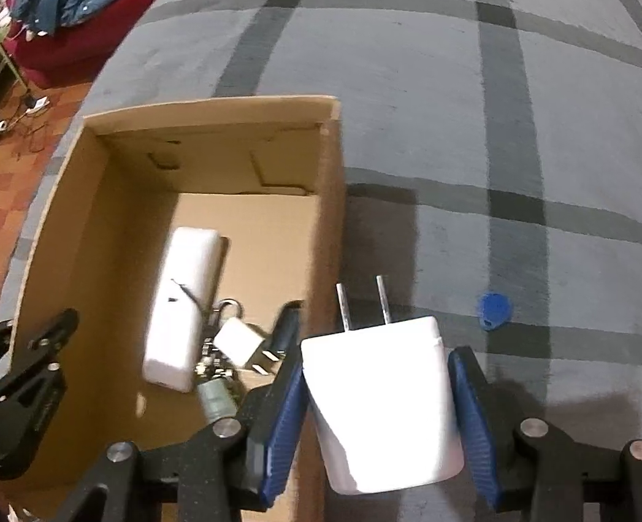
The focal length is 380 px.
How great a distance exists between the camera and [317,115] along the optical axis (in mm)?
237

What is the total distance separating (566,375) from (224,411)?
0.861 feet

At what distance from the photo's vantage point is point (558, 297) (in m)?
0.266

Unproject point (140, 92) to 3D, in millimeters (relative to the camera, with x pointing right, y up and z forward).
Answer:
(-242, 213, 417)

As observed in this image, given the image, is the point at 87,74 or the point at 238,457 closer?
the point at 238,457

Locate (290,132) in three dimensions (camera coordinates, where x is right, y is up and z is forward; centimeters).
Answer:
(-2.3, 9.0, 25.6)

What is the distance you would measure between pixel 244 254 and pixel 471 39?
14.34 inches

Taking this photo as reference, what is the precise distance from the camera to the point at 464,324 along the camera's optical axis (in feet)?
0.898

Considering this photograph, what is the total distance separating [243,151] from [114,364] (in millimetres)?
218

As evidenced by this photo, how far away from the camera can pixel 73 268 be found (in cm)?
25.6

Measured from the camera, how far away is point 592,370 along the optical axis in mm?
240

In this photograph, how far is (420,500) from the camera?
8.99 inches

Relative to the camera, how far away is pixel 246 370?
0.273m

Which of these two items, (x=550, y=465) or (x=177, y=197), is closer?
(x=550, y=465)

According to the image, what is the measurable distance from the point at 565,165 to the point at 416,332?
0.309 m

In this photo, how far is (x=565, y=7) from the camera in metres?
0.390
